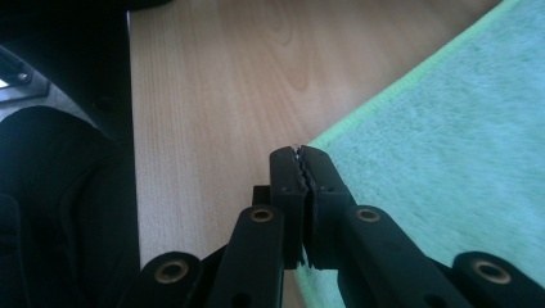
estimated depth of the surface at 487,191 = 116 millimeters.
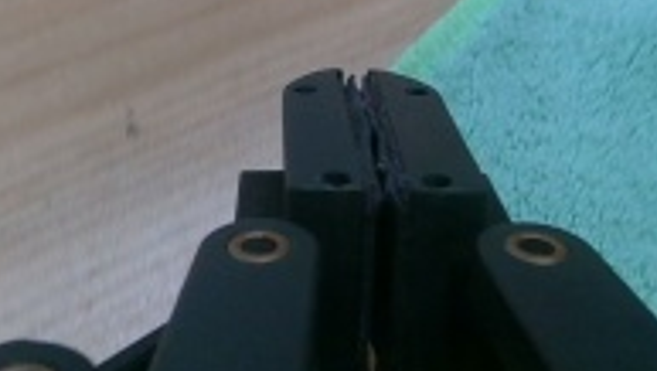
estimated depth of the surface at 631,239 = 141 millimeters.
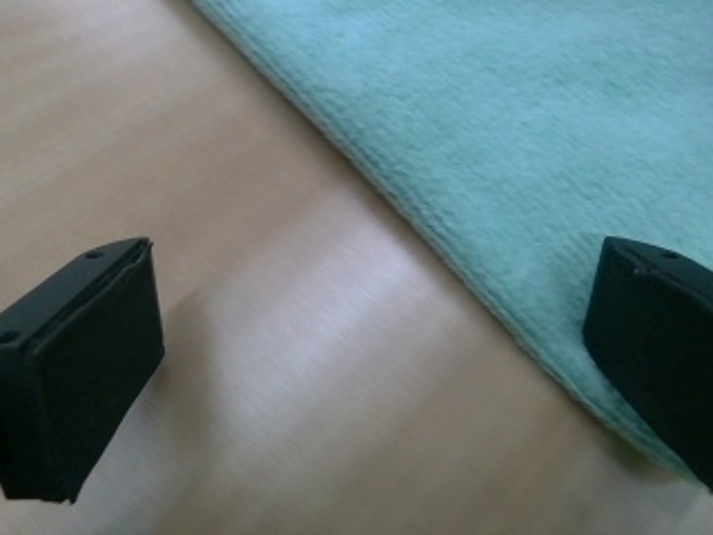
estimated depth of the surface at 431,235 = 102 millimeters.
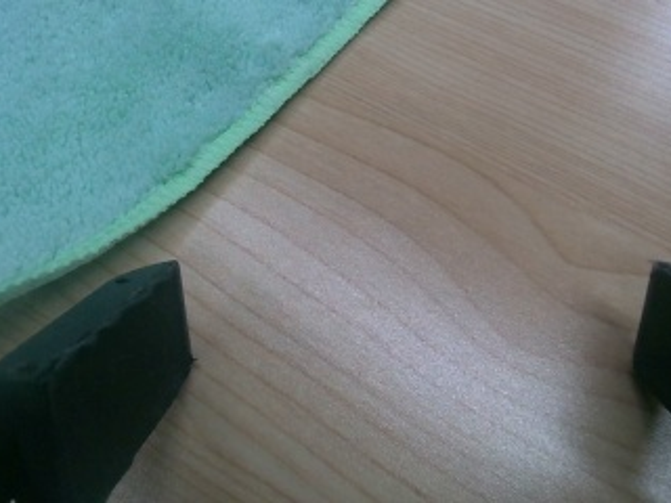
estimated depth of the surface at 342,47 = 139 millimeters.
